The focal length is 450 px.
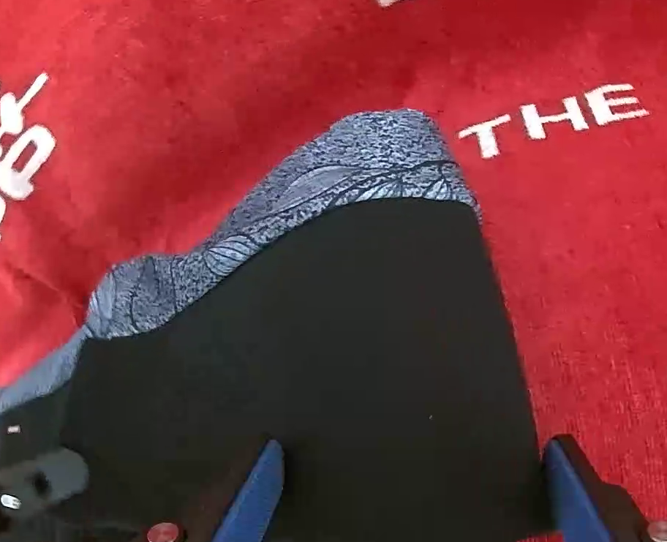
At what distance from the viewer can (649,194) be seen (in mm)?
154

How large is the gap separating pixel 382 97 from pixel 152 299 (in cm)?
16.8

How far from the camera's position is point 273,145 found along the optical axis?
0.917 ft

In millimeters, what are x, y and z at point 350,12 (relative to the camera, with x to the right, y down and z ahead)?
(3, -134, 206)

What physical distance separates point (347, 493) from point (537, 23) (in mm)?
244

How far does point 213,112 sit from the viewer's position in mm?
252

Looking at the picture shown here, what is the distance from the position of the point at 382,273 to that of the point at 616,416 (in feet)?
0.309

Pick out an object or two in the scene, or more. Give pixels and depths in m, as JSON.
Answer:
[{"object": "pants", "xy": [313, 341], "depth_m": 0.136}]

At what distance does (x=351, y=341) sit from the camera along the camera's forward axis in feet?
0.423

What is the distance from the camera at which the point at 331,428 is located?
120mm

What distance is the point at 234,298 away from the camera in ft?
0.536

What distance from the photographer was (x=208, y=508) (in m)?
0.077

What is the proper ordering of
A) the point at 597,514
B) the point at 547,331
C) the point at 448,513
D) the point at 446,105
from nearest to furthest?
1. the point at 597,514
2. the point at 448,513
3. the point at 547,331
4. the point at 446,105

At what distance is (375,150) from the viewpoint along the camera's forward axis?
6.22 inches

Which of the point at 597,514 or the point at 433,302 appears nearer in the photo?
the point at 597,514

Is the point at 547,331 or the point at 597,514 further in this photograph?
the point at 547,331

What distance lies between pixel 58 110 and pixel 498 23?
262mm

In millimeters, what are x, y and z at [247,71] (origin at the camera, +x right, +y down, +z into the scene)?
(-51, -111, 232)
